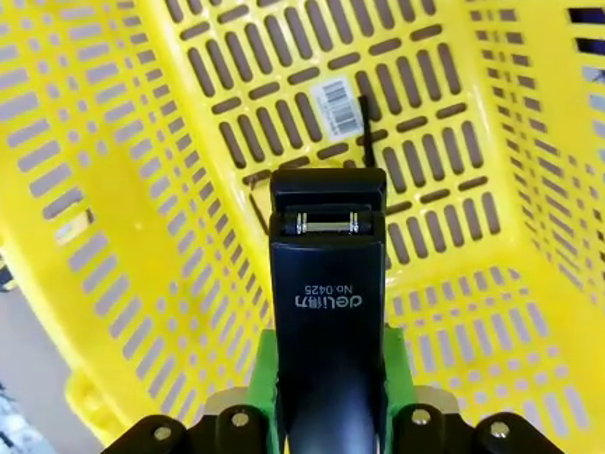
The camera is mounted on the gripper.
**Estimate the distance from the camera to point (423, 199). In m, please. Number only.**
0.301

**Estimate depth: point (338, 283). In m, please. Number only.**
0.114

**Between point (360, 388) and point (423, 199), how far is it (m)? Number only.**
0.196

**Determine the distance from point (401, 401) to point (219, 149). In m, please. Number only.**
0.225

